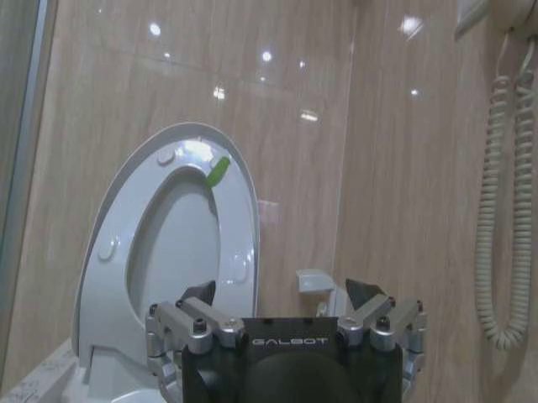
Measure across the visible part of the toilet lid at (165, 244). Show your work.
Actual size: about 37.4 cm
Opposite edges: (89, 243), (258, 247)
Size in the image = sqrt((258 - 89)^2 + (247 - 243)^2) = 169 px
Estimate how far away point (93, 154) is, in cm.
92.2
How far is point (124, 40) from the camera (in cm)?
96.1
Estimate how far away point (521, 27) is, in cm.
37.6
